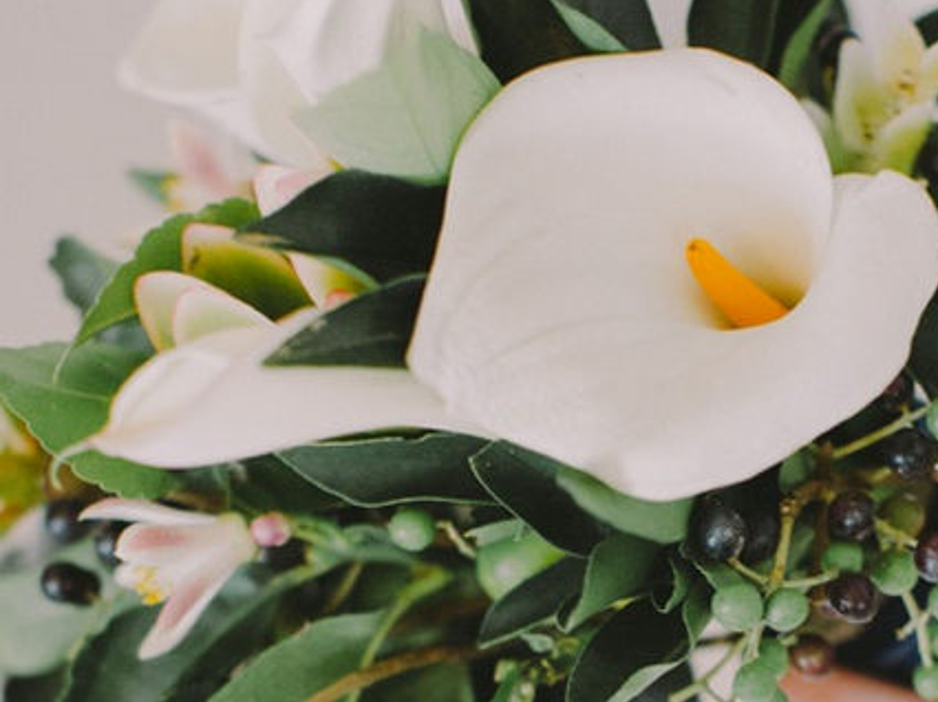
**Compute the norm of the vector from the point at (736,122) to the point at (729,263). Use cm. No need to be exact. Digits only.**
3

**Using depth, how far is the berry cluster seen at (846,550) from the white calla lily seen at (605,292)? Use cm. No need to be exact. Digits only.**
8

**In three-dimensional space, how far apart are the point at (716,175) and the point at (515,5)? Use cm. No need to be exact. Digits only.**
5

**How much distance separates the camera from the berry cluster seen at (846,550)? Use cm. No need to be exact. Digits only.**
45

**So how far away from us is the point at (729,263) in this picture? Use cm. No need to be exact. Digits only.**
43

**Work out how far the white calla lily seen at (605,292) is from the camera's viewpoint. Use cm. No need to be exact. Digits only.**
40

